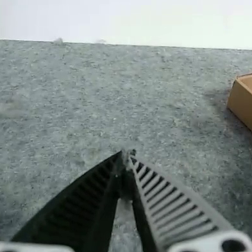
1. Taking point <115, 150> as the closer one, how much farther is point <74, 74> in inches? No need to be exact. Tell me briefly.
by 4 inches
2. Depth difference? point <31, 25> vs. point <49, 111>. Use inches. No need to be exact. Answer in a sentence.
Point <31, 25> sits 4 inches further back.
3. farther from camera: point <180, 230> or point <116, 173>? Answer in a sentence.
Point <116, 173> is the more distant one.
4. Guess how far point <153, 147> is from the lens. Use inches. No need to be exact. Tell me briefly.
11 inches, roughly.
5. Distance of point <180, 230> relative to point <115, 150> in inches? No need to be exact. Tell me briefly.
Approximately 8 inches.
6. How far is it from point <49, 111> over to point <116, 173> in inches? No need to be exact. Answer in a sentence.
That's roughly 9 inches.
